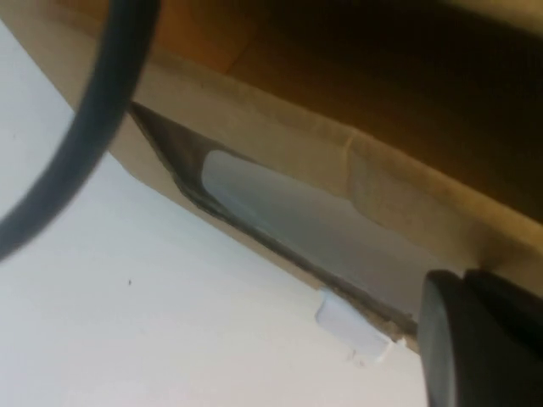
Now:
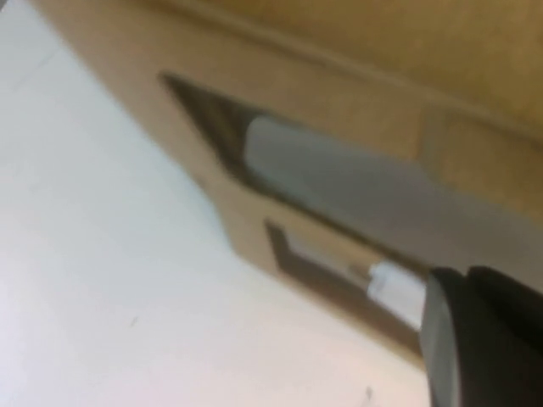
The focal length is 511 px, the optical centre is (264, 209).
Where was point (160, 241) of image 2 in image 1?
[155, 209]
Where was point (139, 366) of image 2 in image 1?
[134, 324]
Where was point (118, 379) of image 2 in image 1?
[113, 336]
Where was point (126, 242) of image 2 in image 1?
[121, 210]
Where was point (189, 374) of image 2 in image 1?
[183, 331]
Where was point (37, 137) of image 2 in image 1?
[31, 109]
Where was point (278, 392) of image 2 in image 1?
[268, 346]
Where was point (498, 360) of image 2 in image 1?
on the gripper
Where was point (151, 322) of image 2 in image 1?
[146, 284]
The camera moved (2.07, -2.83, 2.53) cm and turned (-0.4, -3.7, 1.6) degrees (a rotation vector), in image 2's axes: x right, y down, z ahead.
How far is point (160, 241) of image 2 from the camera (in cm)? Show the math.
In image 1: (155, 209)
Lens distortion: small
With the camera's turn undone = (155, 209) rotated by (0.4, 3.7, -1.6) degrees = (189, 208)
Disparity in y = 208 - 241 = -33 px
Pixels from centre = 208 - 209 = -1 px
Depth = (focal length * move down - pixels from centre * move ahead) / disparity = (511 * (-2.83) - (-1) * 2.53) / (-33) = (-1446.13 - (-2.53)) / (-33) = -1443.6 / (-33) = 43.7 cm
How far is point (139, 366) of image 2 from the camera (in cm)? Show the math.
In image 1: (134, 324)
Lens distortion: small
With the camera's turn undone = (134, 324) rotated by (0.4, 3.7, -1.6) degrees = (172, 322)
Disparity in y = 322 - 366 = -44 px
Pixels from centre = 322 - 209 = 113 px
Depth = (focal length * move down - pixels from centre * move ahead) / disparity = (511 * (-2.83) - 113 * 2.53) / (-44) = (-1446.13 - 285.89) / (-44) = -1732.02 / (-44) = 39.4 cm
